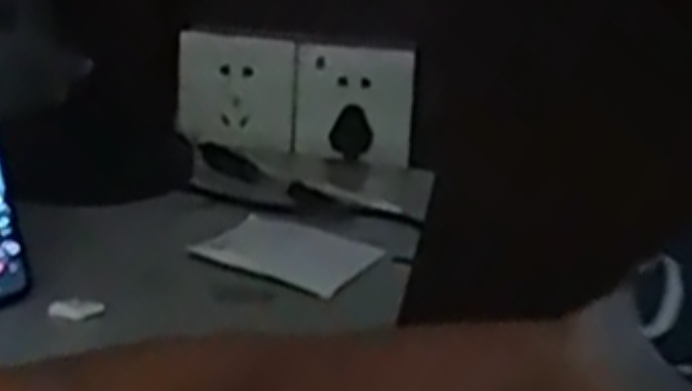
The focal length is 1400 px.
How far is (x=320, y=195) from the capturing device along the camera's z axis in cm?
95.6

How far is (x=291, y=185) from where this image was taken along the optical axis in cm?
97.1

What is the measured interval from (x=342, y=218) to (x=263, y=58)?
192 mm

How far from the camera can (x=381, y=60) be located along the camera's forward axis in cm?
105.6

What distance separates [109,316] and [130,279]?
0.04 m

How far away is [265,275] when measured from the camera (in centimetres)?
82.9

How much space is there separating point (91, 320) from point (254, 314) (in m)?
0.09

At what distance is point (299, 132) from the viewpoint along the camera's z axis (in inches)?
42.18

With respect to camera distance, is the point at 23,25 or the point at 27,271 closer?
the point at 27,271

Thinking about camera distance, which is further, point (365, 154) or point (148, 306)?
point (365, 154)

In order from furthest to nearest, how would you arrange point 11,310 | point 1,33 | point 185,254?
point 1,33, point 185,254, point 11,310

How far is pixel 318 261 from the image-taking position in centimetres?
85.5

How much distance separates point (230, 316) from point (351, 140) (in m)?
0.29

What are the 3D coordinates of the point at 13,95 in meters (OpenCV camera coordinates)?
(-0.230, -0.070, 0.993)

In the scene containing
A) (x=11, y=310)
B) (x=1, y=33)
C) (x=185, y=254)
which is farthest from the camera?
(x=1, y=33)

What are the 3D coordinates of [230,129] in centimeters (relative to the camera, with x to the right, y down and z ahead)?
(-8.7, -5.0, 107.4)

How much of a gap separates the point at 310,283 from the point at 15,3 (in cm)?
34.4

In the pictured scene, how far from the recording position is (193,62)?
3.481 feet

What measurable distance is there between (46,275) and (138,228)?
8.4cm

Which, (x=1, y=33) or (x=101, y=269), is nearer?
(x=101, y=269)

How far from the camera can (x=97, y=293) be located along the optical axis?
791 millimetres

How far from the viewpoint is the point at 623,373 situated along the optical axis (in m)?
0.58

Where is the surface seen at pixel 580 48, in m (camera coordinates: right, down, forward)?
(0.183, -0.115, 1.083)
